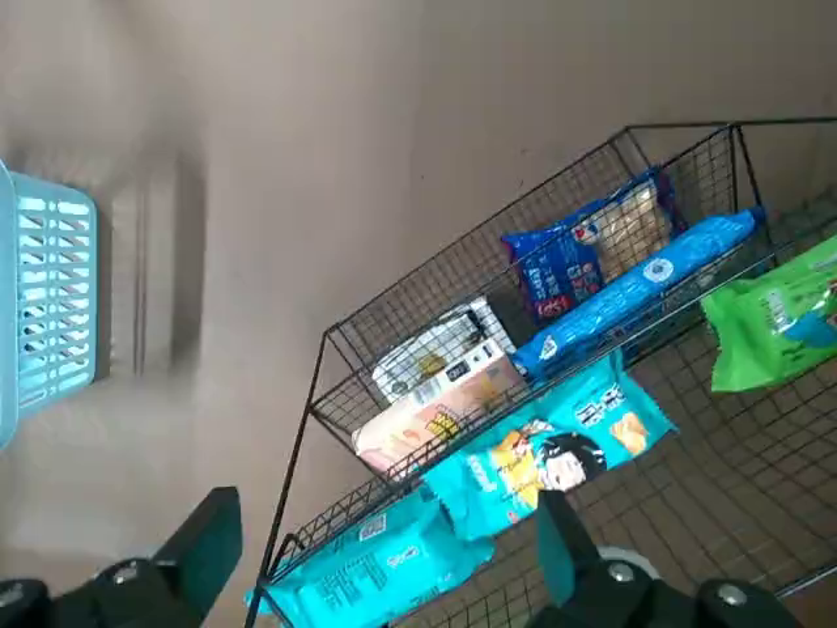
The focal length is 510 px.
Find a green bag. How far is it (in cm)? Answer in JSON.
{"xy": [773, 321], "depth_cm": 22.6}
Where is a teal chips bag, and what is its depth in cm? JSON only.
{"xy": [549, 452], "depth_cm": 24.3}
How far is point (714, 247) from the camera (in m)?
0.397
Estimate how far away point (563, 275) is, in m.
0.557
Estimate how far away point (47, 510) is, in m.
0.705
